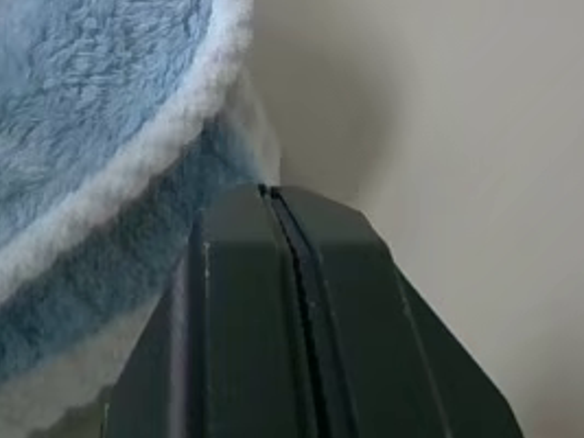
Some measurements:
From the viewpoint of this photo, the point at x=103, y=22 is 134 mm away.
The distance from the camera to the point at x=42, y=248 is 107 mm.
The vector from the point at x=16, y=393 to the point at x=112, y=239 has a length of 23 mm.
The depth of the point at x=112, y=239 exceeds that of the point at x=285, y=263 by 40 mm.
